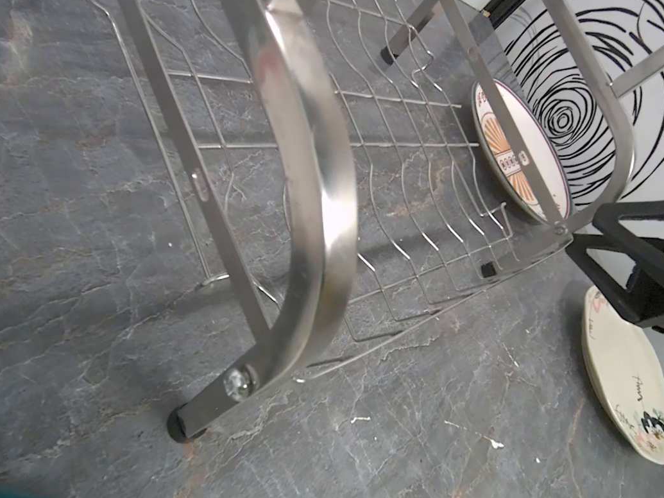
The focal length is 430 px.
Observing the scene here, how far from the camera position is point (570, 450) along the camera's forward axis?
1.217ft

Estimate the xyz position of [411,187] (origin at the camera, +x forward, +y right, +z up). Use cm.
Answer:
(38.8, 7.2, 4.9)

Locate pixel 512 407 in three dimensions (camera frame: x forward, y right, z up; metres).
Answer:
(0.345, 0.154, -0.126)

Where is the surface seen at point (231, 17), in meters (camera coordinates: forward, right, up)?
(0.106, -0.023, 0.049)

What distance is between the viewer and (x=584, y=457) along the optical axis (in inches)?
14.90

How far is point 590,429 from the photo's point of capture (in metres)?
0.408

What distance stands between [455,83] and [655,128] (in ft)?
1.069

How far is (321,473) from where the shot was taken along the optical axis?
223 millimetres

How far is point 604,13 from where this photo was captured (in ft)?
2.178

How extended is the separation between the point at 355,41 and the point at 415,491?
37.1 cm

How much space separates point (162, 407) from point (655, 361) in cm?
60.6

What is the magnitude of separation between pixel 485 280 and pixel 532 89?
49.0 centimetres

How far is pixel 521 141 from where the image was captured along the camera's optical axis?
1.215 feet

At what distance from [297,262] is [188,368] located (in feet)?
0.431

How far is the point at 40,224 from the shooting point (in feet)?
0.649

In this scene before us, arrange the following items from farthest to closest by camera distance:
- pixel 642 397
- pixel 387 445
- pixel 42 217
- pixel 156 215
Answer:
pixel 642 397, pixel 387 445, pixel 156 215, pixel 42 217

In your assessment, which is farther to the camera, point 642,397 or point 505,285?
point 642,397

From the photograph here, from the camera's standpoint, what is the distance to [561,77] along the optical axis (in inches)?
28.07

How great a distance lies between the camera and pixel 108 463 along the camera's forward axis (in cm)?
17.2

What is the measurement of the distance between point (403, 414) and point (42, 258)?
0.214m

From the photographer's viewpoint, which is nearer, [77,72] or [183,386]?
[183,386]

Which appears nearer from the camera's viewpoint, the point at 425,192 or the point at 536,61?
the point at 425,192

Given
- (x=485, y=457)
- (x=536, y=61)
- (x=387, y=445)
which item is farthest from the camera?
(x=536, y=61)
